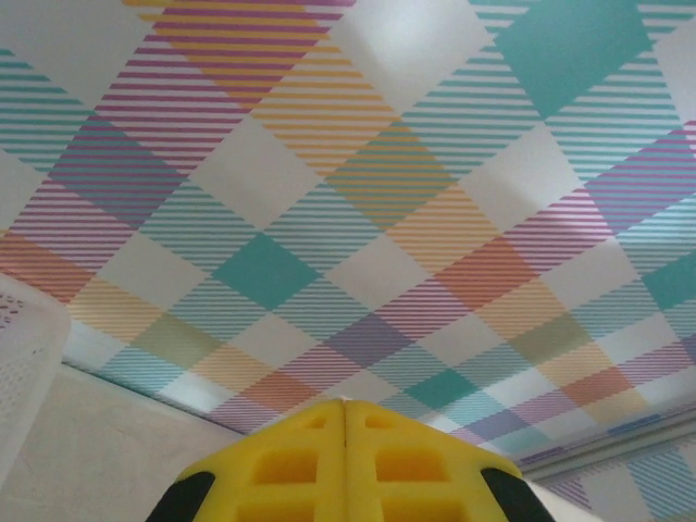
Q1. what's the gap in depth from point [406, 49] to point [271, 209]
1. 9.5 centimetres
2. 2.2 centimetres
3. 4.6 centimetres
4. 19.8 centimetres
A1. 1.

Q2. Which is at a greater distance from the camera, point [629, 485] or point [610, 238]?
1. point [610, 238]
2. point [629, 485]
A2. 2.

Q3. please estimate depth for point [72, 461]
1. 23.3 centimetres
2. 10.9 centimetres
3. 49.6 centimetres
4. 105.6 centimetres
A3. 3.

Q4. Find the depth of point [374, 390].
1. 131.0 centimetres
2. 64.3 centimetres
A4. 2.

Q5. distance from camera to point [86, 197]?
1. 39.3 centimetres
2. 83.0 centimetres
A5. 1.

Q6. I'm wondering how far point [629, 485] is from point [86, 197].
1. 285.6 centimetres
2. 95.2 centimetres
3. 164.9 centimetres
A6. 2.

